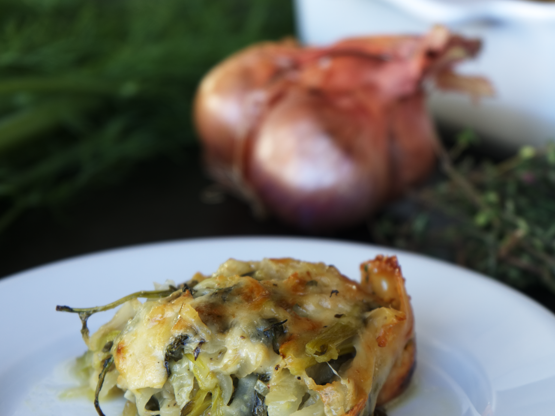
Which is the far one, the blurred background vegetable at column 328, row 123 or the serving of gratin at column 262, row 366? Tell me briefly.
Answer: The blurred background vegetable is further.
How long would a straight line from the blurred background vegetable at column 328, row 123 to the spot at pixel column 408, row 100 be? A rough figure will do. Tell me briefly.
Answer: They're about 3 cm apart.
Distance from camera: which is greater, the spot at pixel column 319, row 93 or the charred green stem at column 114, row 304? Tell me briefly.
Answer: Probably the spot at pixel column 319, row 93.
Let me check the distance from the serving of gratin at column 262, row 366 to the charred green stem at column 114, row 304. A rough figure will do. Tell me briefly.
Answer: ~4 cm
